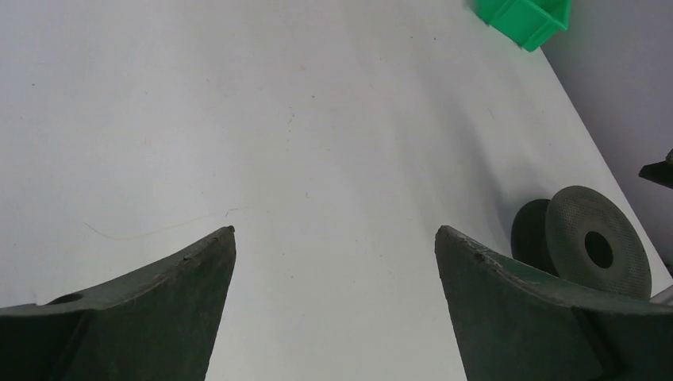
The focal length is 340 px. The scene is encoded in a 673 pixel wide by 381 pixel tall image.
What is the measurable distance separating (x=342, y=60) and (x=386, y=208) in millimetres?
250

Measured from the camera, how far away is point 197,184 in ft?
1.307

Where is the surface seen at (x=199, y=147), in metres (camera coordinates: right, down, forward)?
(-0.170, -0.053, 0.415)

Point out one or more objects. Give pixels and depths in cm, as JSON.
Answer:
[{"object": "pale table", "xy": [333, 95], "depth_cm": 51.3}]

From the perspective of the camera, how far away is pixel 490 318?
0.096 m

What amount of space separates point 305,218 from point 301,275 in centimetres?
7.0

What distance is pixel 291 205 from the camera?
1.404 ft

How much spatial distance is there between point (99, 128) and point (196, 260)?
14.52 inches

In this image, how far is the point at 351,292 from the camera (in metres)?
0.414

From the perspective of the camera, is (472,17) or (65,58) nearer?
(65,58)

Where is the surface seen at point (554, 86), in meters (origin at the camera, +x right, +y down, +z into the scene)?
(0.460, -0.222, 0.723)

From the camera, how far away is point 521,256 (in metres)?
0.510

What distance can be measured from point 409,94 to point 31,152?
19.80 inches

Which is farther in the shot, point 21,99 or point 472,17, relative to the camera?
point 472,17

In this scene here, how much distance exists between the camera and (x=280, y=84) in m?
0.488

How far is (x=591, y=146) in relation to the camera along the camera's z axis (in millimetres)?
689

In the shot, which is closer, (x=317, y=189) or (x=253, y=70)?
(x=317, y=189)

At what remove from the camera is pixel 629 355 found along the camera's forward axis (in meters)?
0.054
